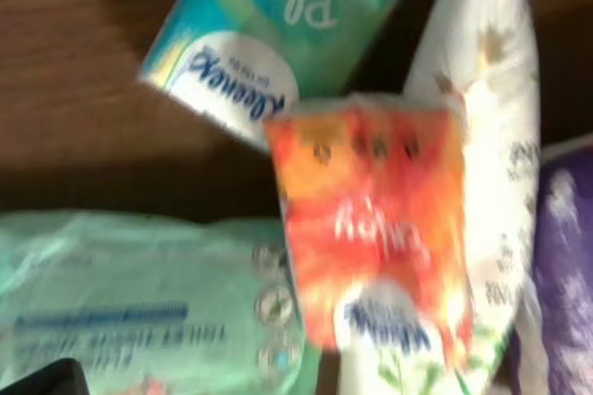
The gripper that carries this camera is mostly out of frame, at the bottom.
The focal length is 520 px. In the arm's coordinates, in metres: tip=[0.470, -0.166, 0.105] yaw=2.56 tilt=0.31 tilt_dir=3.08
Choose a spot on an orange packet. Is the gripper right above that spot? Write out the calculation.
Orange packet: at (368, 154)
Spot straight below the gripper: (279, 249)
Offset right in the image ≈ 0.019 m
Offset up in the image ≈ 0.034 m
Image right, in the arm's axes = (cos(yaw), sin(yaw)) = (cos(2.56), sin(2.56)) = (-0.836, 0.549)
Image up, in the arm's axes = (-sin(yaw), cos(yaw)) = (-0.549, -0.836)
Move = offset right × image right + offset up × image up = 0.019 × (-0.836, 0.549) + 0.034 × (-0.549, -0.836) = (-0.035, -0.018) m
Target = tip + move = (0.470, -0.166) + (-0.035, -0.018) = (0.435, -0.184) m
Length of the move = √((-0.035)² + (-0.018)²) = 0.039 m
Lined up (within 0.02 m)? 0.039 ≥ 0.02, so no
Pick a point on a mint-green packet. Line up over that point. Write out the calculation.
Mint-green packet: at (149, 297)
Spot straight below the gripper: (279, 249)
Offset right in the image ≈ -0.041 m
Offset up in the image ≈ -0.012 m
Image right, in the arm's axes = (cos(yaw), sin(yaw)) = (cos(2.56), sin(2.56)) = (-0.836, 0.549)
Image up, in the arm's axes = (-sin(yaw), cos(yaw)) = (-0.549, -0.836)
Move = offset right × image right + offset up × image up = -0.041 × (-0.836, 0.549) + (-0.012) × (-0.549, -0.836) = (0.041, -0.012) m
Target = tip + move = (0.470, -0.166) + (0.041, -0.012) = (0.511, -0.178) m
Length of the move = √(0.041² + (-0.012)²) = 0.043 m
Already lined up (within 0.02 m)? 0.043 ≥ 0.02, so no
